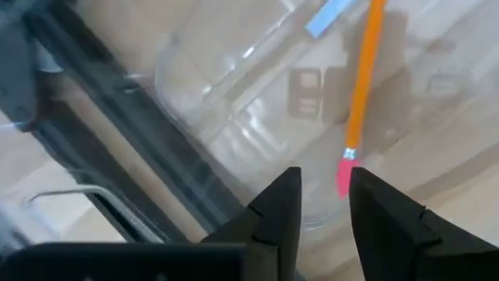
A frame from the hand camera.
The orange pencil near (366, 68) sideways from the fingers: how far in cm?
Answer: right by 2.7
how far do the fingers have to go forward to get to the orange pencil near (366, 68)
Measure in cm.
Answer: 8.1
